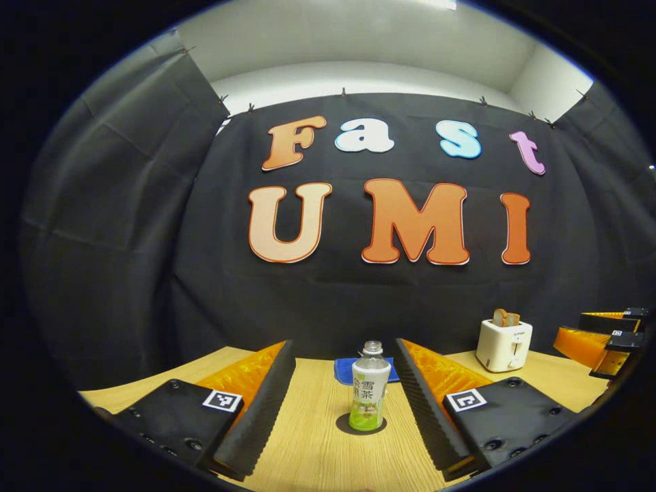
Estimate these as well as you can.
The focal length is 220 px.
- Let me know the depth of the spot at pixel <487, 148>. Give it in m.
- Close to 0.67 meters.
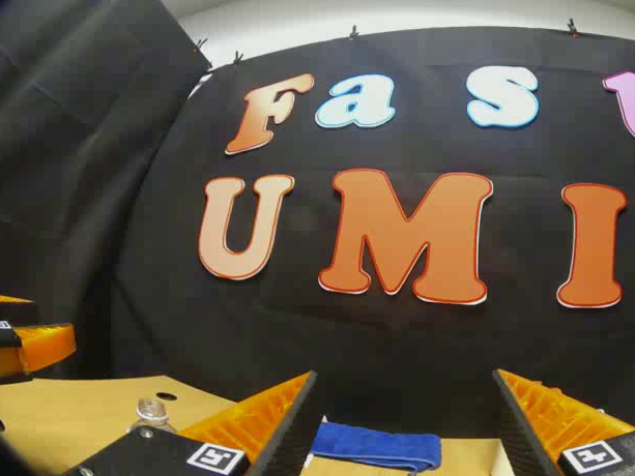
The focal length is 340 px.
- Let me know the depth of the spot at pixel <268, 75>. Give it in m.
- Close to 1.04 meters.
